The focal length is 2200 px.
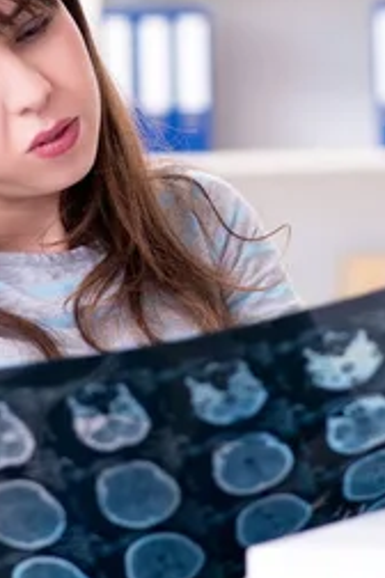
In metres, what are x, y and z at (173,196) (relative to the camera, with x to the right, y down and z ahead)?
(-0.02, -0.08, 1.81)

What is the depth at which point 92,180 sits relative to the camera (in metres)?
1.76

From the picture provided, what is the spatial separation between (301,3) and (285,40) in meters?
0.08

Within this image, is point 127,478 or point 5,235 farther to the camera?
point 5,235

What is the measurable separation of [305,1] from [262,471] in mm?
3399

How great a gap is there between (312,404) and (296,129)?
3412 millimetres

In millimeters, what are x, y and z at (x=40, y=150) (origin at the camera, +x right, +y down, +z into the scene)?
(-111, -101, 1601)

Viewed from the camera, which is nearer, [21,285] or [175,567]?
[175,567]

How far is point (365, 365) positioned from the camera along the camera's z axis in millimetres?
1095

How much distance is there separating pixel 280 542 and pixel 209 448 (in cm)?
11

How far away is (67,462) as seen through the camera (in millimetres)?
1089

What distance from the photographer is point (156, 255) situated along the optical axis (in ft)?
5.65

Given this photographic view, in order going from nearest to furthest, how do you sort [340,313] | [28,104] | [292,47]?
[340,313] < [28,104] < [292,47]

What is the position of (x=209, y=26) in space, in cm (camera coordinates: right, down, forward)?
(3, -50, 422)

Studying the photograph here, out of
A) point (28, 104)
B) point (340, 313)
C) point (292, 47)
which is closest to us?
point (340, 313)

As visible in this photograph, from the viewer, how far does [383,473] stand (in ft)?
3.95

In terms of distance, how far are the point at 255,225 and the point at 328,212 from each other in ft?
8.72

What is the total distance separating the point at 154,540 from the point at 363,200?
3.38 m

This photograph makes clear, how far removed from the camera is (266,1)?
14.6ft

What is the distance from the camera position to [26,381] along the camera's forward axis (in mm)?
1064

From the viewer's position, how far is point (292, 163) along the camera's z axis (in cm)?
425

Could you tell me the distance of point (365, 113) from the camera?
4.48 metres

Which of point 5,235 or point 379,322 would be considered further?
point 5,235
